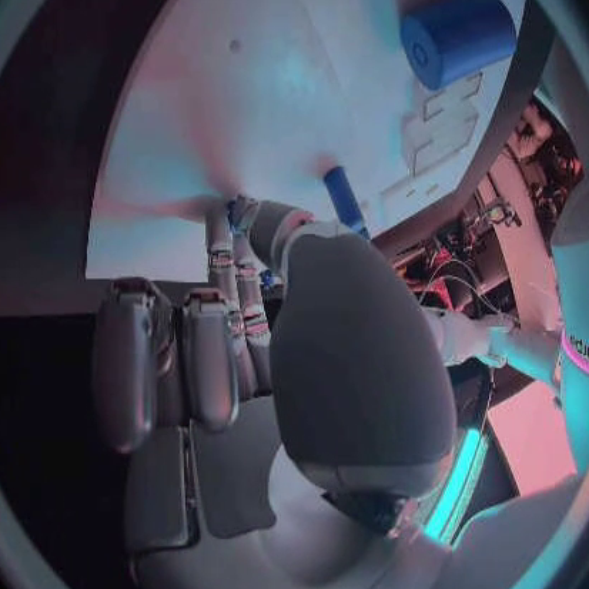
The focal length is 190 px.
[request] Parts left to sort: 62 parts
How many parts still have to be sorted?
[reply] 62 parts
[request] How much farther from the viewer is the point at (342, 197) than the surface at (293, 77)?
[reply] About 5.4 centimeters.
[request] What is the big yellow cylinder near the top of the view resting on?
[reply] The big cylinder is blue, not yellow, and it's resting on a pale tabletop.
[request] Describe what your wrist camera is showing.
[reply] A grey robotic hand reaches over a pale surface holding blue cylindrical objects, with a cluttered area of wires and a glowing cyan light off to the right.
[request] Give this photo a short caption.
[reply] Robot hand reaching over a tabletop
